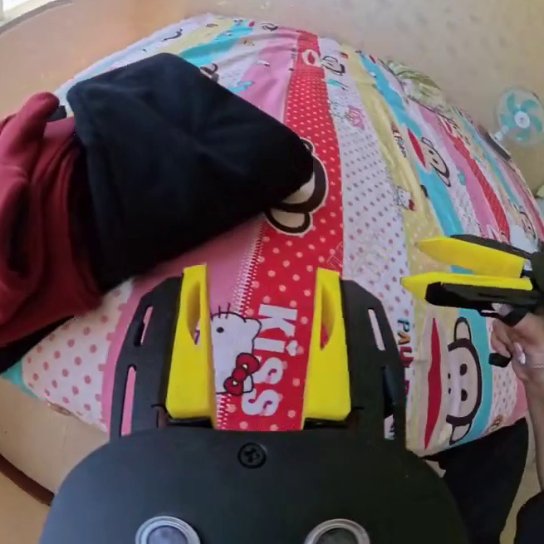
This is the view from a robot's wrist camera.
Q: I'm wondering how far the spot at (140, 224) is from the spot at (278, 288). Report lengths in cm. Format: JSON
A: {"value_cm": 15.0}
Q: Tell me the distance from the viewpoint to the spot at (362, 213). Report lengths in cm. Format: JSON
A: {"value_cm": 32.4}
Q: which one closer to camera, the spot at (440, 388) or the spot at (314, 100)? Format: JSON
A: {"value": "spot at (440, 388)"}
